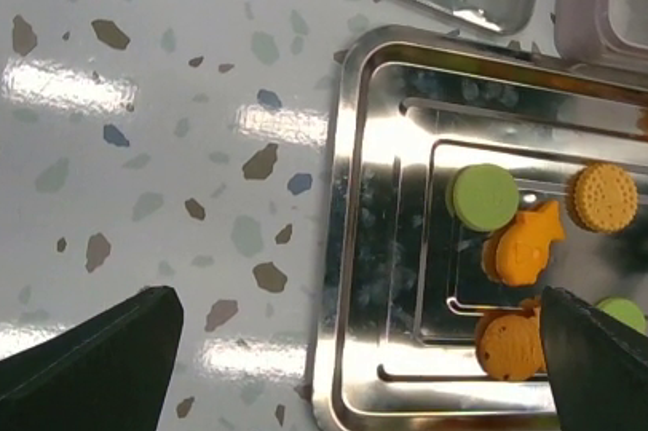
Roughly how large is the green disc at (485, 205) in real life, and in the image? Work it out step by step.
Physical size ≈ 4.2 cm
Endpoints: (485, 165), (485, 230)
Size in the image = 230 − 165 = 65 px
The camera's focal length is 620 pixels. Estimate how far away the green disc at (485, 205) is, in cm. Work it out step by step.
Distance from the camera = focal length × physical size / size in the image = 620 × 4.2 / 65 = 40.1 cm
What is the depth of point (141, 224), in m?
0.339
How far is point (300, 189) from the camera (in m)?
0.368
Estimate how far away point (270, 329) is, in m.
0.360
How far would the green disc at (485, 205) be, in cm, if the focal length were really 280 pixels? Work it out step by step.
Distance from the camera = focal length × physical size / size in the image = 280 × 4.2 / 65 = 18.1 cm
